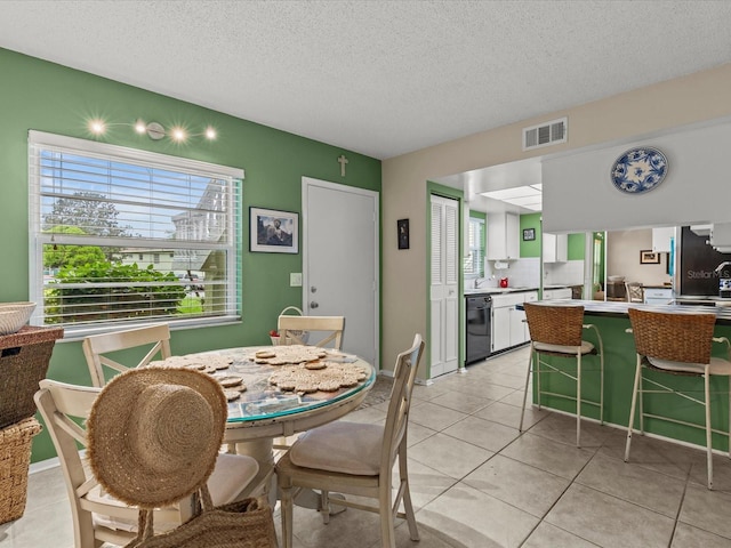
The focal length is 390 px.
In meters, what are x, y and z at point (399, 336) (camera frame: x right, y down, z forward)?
(0.38, 0.70, 4.39)

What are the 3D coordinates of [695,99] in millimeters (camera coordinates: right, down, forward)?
(2196, -1161, 2607)

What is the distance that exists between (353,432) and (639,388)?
2250 millimetres

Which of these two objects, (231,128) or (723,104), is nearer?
(723,104)

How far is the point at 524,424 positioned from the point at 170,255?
3.05 meters

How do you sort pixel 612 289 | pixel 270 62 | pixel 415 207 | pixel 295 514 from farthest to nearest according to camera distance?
pixel 612 289
pixel 415 207
pixel 270 62
pixel 295 514

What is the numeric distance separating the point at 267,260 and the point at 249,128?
1.16 meters

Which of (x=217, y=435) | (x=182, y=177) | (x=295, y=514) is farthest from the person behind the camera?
(x=182, y=177)

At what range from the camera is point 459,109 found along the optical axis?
3.14 m

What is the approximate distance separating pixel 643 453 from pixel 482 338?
8.37 feet

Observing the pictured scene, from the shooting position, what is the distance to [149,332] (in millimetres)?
2246

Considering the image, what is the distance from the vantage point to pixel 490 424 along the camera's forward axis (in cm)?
310

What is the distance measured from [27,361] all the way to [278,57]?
2187 mm

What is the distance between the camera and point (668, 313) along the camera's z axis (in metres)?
2.28

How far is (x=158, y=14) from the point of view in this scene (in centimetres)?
198

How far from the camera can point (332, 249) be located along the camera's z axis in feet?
13.3

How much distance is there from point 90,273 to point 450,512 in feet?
8.68

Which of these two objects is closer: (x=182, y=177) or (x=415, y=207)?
(x=182, y=177)

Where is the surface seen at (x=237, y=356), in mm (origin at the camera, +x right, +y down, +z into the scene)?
(-691, 445, 2104)

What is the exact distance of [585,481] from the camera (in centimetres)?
226

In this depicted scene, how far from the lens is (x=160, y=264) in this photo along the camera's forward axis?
292 cm

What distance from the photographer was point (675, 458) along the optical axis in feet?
8.26

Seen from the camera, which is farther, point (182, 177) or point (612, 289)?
point (612, 289)
